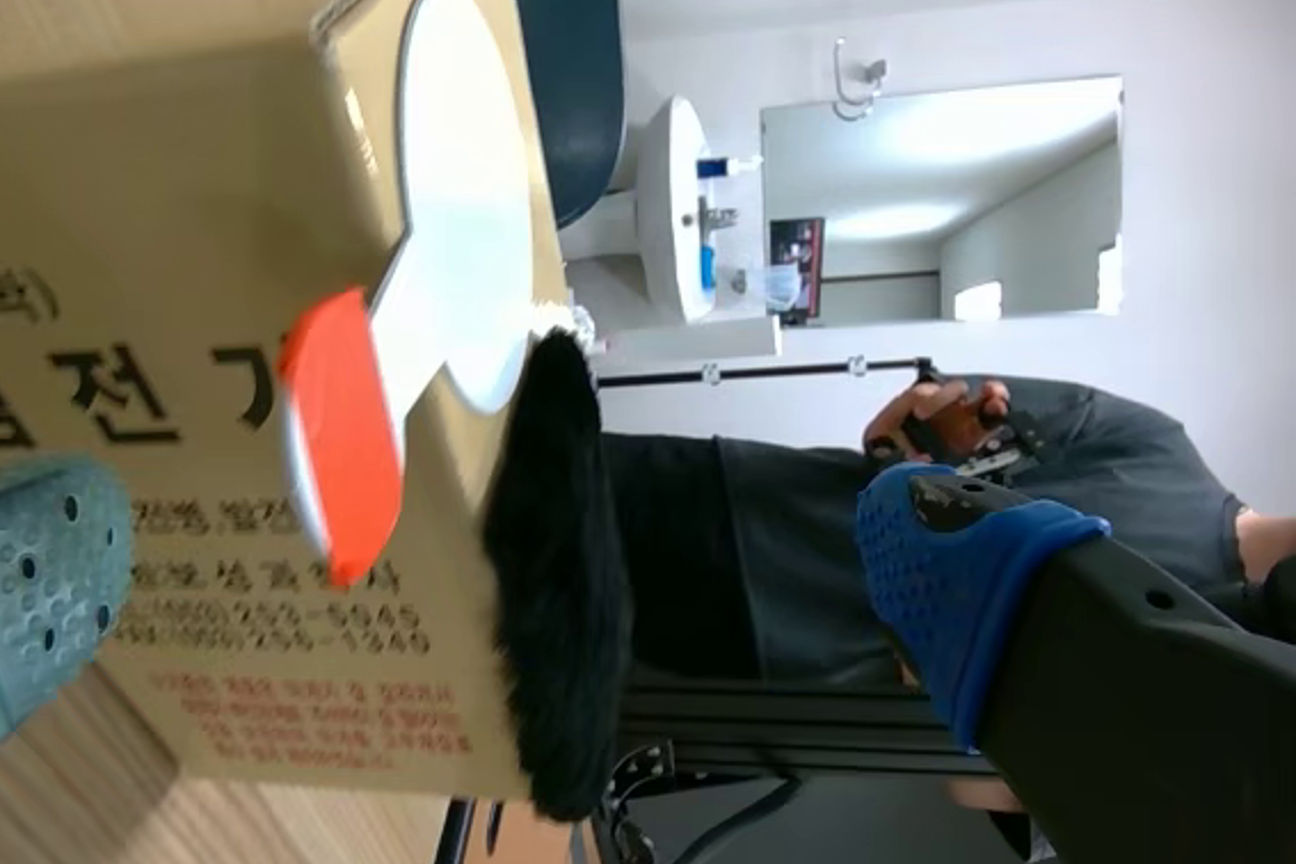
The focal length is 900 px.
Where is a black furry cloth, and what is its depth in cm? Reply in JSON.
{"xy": [552, 533], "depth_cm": 16.7}
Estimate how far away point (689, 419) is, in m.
2.41
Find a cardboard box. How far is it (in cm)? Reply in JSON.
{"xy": [115, 145], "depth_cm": 11.2}
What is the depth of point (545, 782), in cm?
18.9
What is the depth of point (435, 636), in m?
0.17
